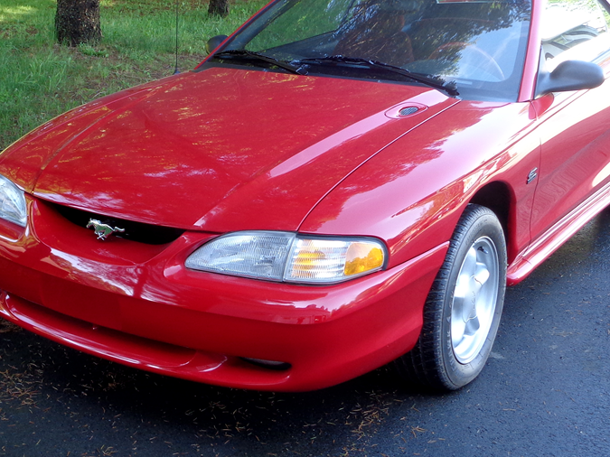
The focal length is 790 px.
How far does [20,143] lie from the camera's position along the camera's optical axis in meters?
3.36

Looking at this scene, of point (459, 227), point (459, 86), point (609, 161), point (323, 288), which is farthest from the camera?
point (609, 161)

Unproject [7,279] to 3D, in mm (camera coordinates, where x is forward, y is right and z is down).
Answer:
(2924, -1102, 189)

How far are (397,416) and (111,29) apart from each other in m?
7.62

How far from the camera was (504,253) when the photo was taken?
133 inches

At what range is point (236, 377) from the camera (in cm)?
261

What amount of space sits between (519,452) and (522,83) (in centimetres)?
162

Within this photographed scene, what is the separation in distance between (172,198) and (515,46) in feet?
6.16

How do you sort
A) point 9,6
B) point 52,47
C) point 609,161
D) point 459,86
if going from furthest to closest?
point 9,6
point 52,47
point 609,161
point 459,86

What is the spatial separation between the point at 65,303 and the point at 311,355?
2.95 feet

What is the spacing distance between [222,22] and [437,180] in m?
9.32

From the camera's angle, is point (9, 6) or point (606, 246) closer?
point (606, 246)

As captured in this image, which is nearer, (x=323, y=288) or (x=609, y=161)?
(x=323, y=288)

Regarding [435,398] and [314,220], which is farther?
[435,398]

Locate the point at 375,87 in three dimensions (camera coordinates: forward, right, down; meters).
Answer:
(3.55, 0.32, -0.64)

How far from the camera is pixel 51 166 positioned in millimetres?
3033

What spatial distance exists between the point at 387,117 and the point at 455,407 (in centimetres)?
118

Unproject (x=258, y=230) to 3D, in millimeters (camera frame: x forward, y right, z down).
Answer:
(2580, -153, 7)

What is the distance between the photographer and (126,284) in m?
2.62

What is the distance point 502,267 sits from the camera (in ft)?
11.1

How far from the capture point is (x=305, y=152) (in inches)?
116

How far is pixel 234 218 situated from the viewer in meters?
2.61

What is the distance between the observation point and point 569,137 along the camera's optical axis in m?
3.74
